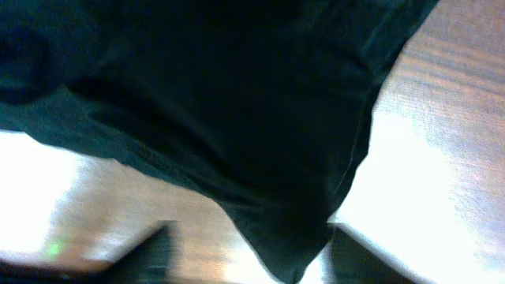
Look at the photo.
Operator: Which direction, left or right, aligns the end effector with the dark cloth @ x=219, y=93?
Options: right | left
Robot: left
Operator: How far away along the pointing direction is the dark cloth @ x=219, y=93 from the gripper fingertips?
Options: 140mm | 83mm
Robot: 140mm
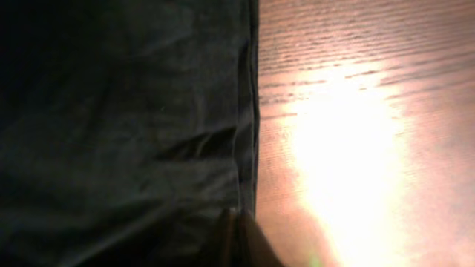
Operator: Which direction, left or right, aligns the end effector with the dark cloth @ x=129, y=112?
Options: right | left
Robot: left
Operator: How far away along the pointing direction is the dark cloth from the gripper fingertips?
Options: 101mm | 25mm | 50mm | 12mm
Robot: 50mm
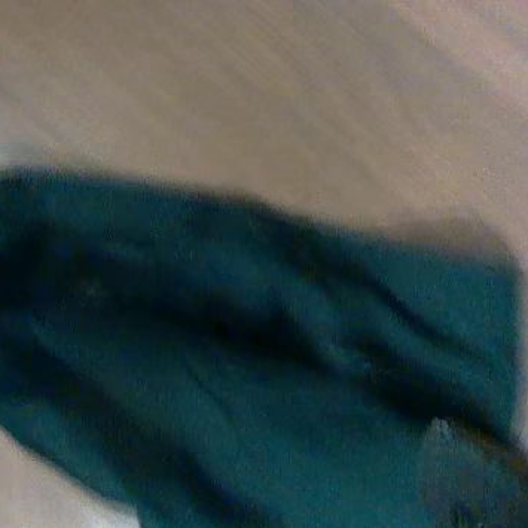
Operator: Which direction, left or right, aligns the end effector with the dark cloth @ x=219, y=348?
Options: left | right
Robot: right
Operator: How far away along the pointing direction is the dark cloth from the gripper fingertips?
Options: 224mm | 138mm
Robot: 224mm
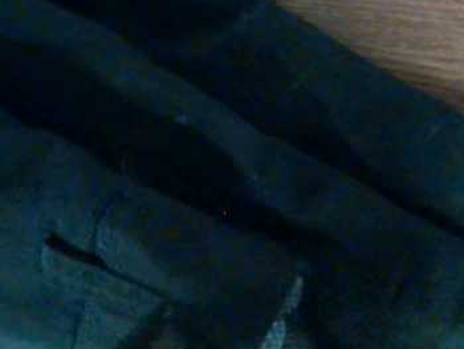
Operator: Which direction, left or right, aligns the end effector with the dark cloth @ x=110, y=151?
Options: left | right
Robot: left
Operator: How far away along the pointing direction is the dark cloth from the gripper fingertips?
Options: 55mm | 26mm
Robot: 55mm
